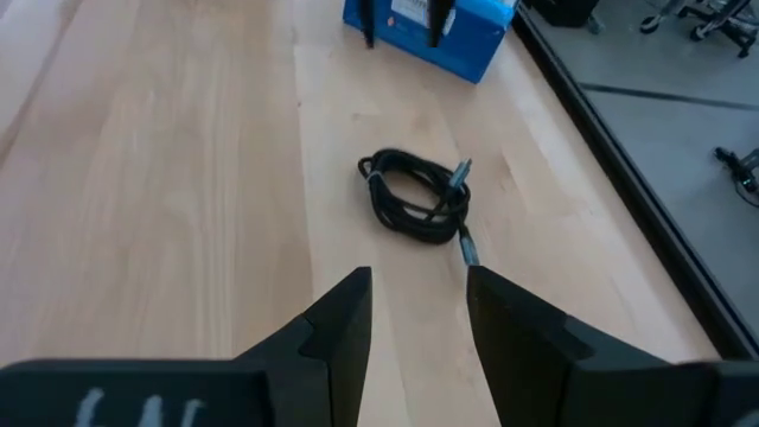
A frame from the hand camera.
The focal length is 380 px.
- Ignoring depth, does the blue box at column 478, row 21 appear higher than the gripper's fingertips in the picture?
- Yes
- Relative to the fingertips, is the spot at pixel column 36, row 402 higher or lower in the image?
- Lower
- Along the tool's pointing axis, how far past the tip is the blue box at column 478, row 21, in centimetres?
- About 31.3 centimetres
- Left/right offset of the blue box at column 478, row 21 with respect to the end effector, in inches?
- 3.4 inches right
